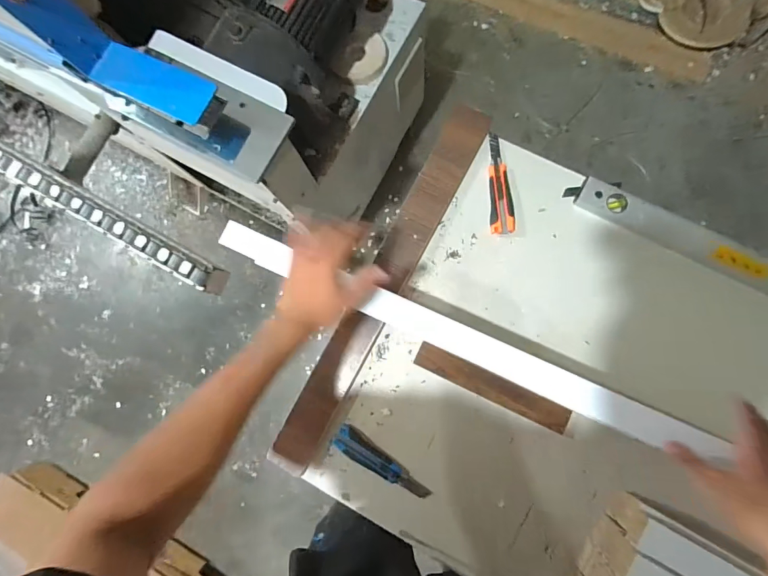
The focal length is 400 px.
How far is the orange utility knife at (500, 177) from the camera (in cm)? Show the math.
Edge pixels: (495, 134), (497, 235)
Physical size across the view ≈ 18.1 cm
Size in the image = √((497 − 495)² + (235 − 134)²) = 101 px
Depth = focal length × physical size / size in the image = 400 × 18.1 / 101 = 71.7 cm
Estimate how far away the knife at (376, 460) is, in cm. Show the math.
Edge pixels: (338, 429), (424, 498)
Physical size across the view ≈ 18.6 cm
Size in the image = √((424 − 338)² + (498 − 429)²) = 110 px
Depth = focal length × physical size / size in the image = 400 × 18.6 / 110 = 67.6 cm
